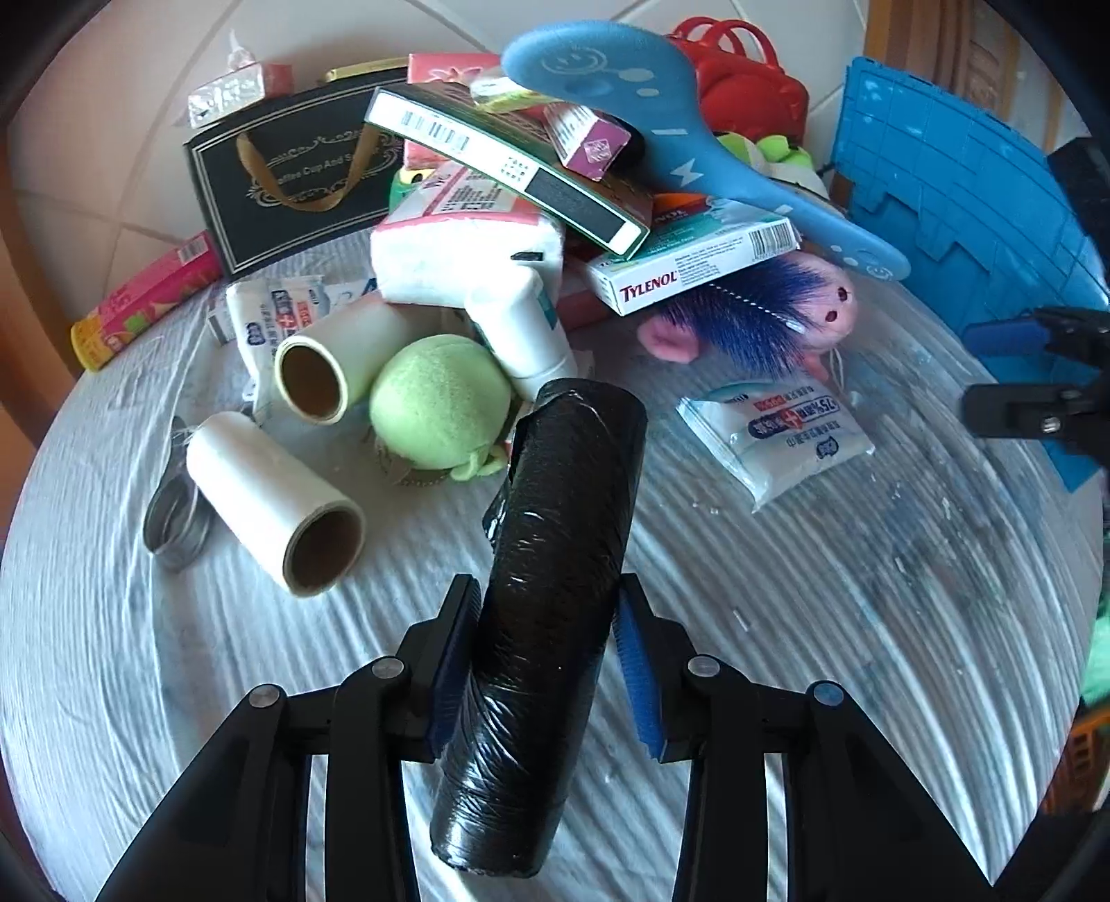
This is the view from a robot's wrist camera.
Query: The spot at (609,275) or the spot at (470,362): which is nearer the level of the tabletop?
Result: The spot at (470,362)
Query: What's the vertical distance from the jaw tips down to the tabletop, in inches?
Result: 1.6 inches
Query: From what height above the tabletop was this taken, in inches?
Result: 6.6 inches
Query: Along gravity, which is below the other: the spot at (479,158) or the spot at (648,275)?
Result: The spot at (648,275)
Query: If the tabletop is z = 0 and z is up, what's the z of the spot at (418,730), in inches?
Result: 3.6 inches
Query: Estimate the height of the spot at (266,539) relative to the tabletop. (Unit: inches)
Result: 1.5 inches
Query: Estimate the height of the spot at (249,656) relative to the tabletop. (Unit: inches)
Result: 0.0 inches
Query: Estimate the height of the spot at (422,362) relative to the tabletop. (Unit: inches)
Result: 2.0 inches
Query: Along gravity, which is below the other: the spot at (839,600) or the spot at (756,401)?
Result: The spot at (839,600)
